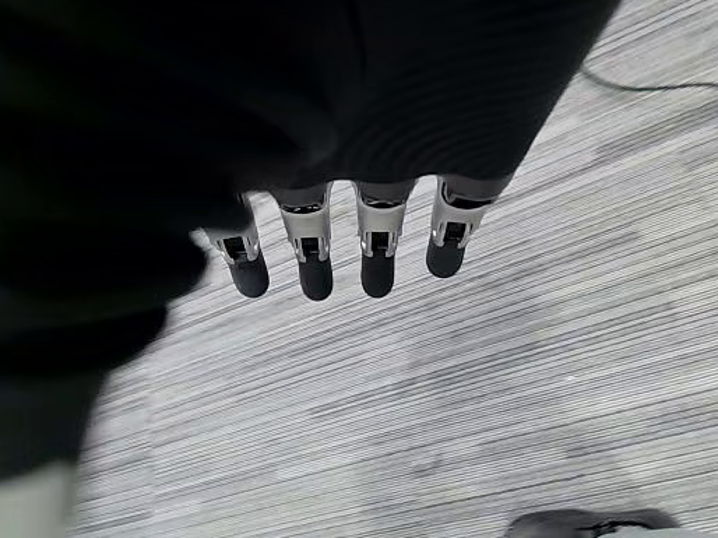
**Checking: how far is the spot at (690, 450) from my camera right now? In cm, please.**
53.2 centimeters.

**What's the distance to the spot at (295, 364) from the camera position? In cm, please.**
76.6 centimeters.

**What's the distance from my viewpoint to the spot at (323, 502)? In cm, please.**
68.6 centimeters.

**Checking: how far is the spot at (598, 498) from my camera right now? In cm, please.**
54.9 centimeters.

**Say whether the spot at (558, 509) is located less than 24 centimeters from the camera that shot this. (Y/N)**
N.

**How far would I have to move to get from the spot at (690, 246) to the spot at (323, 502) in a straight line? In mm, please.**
642 millimeters.

